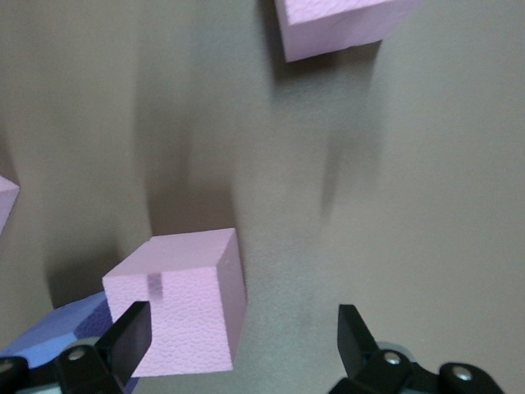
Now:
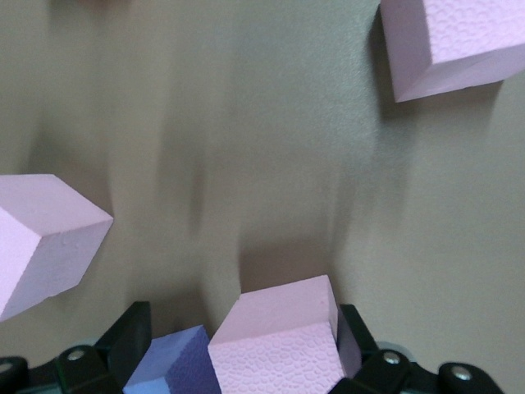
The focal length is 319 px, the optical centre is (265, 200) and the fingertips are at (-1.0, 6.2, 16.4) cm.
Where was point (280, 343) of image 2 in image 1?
[170, 281]
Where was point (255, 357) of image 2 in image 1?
[146, 291]
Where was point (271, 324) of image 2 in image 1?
[166, 264]
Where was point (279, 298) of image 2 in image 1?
[183, 243]
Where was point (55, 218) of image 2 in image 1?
out of view
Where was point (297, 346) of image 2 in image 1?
[185, 285]
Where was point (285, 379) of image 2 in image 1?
[172, 312]
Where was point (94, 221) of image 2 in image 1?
out of view
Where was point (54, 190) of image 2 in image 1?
out of view
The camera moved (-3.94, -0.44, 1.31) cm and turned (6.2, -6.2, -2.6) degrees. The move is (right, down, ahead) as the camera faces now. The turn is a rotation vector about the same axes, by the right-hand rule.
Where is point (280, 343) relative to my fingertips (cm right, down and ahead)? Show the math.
Match in image 1: (170, 281)
Lens distortion: small
With the camera's turn undone = (170, 281) rotated by (-6.2, 6.2, 2.6) degrees = (200, 312)
Shift in x = 200 - 280 = -80 px
Pixels from centre = 200 - 265 = -65 px
Depth = (focal length * move right - pixels from centre * move ahead) / shift = (319 * (-3.94) - (-65) * 1.31) / (-80) = (-1256.86 - (-85.15)) / (-80) = -1171.71 / (-80) = 14.6 cm
Right of the camera = (x - centre x) * depth / focal length = (280 - 265) * 14.6 / 319 = 0.7 cm
Down from the camera = (y - centre y) * depth / focal length = (343 - 200) * 14.6 / 319 = 6.5 cm
Offset = (right, down, depth) - fingertips = (0.7, 6.5, 14.6) - (-1.0, 6.2, 16.4) = (1.7, 0.3, -1.8) cm
Between the fingers? yes
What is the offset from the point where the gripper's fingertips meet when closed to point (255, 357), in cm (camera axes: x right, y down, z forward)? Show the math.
Match in image 1: (146, 291)
Lens distortion: small
With the camera's turn undone = (146, 291) rotated by (-6.2, 6.2, 2.6) degrees = (176, 321)
Shift in x = 176 - 255 = -79 px
Pixels from centre = 176 - 265 = -89 px
Depth = (focal length * move right - pixels from centre * move ahead) / shift = (319 * (-3.94) - (-89) * 1.31) / (-79) = (-1256.86 - (-116.59)) / (-79) = -1140.27 / (-79) = 14.4 cm
Right of the camera = (x - centre x) * depth / focal length = (255 - 265) * 14.4 / 319 = -0.5 cm
Down from the camera = (y - centre y) * depth / focal length = (357 - 200) * 14.4 / 319 = 7.1 cm
Offset = (right, down, depth) - fingertips = (-0.5, 7.1, 14.4) - (-1.0, 6.2, 16.4) = (0.5, 0.9, -2.0) cm
Between the fingers? yes
